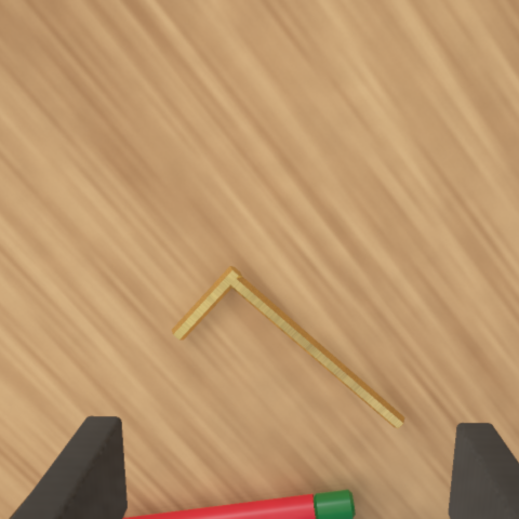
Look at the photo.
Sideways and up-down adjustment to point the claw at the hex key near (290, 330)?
Right 0.0cm / up 1.1cm.
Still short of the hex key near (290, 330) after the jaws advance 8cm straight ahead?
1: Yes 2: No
2
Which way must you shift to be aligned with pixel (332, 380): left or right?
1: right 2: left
1
